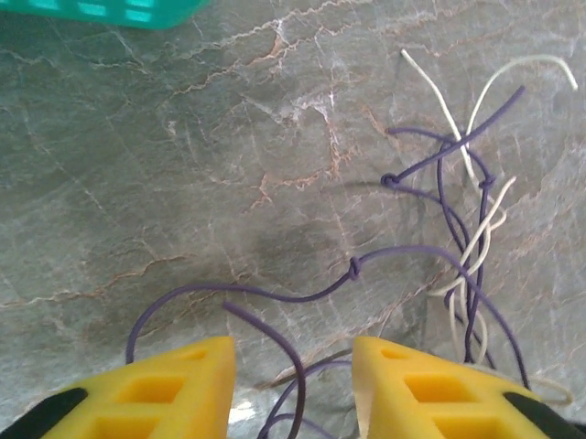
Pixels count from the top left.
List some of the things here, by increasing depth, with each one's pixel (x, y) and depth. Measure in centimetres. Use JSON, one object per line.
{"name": "purple cord", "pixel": [233, 309], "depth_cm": 12.4}
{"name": "purple cord", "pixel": [271, 420], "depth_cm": 13.1}
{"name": "purple cord", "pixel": [311, 425], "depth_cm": 13.8}
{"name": "purple cord", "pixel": [399, 187], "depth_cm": 15.3}
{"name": "white cord", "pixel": [568, 399], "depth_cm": 20.0}

